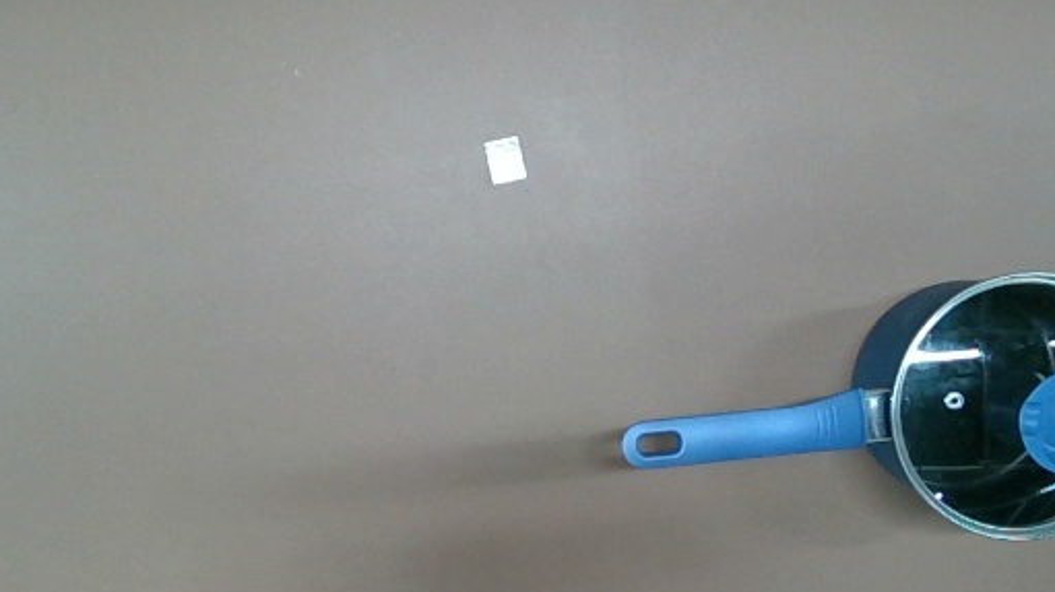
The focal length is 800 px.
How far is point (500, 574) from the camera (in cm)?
59.7
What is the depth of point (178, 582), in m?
0.597
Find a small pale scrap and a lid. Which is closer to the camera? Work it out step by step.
Small pale scrap: at (502, 151), depth ≈ 57.4 cm
Lid: at (1027, 386), depth ≈ 50.7 cm
Comparison: 50.7 < 57.4
Closer: lid
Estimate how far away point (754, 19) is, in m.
0.567
